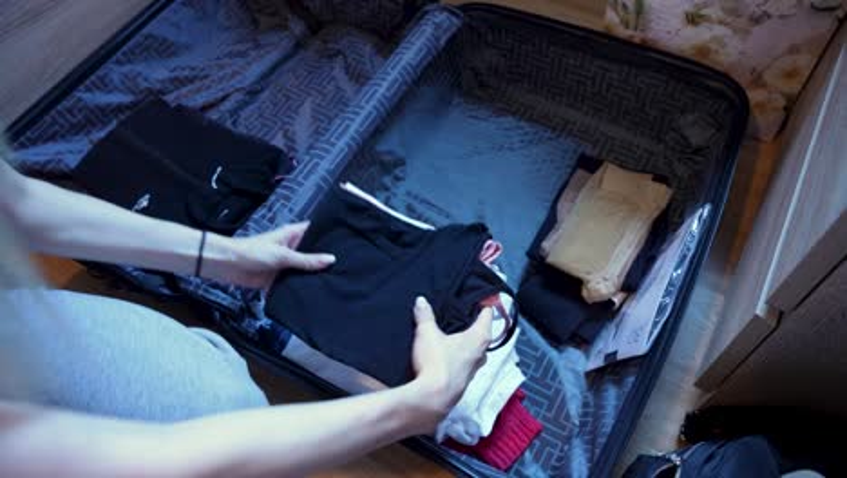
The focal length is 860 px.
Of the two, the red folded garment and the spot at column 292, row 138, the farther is the spot at column 292, row 138.
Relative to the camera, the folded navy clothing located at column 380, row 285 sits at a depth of 1.08 meters.
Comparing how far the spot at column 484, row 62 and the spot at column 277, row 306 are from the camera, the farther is the spot at column 484, row 62.
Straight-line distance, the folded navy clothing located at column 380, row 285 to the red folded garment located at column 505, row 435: 0.27 meters.
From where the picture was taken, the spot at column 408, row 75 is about 1.31 meters away.
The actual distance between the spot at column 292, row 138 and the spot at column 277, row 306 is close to 0.43 meters.
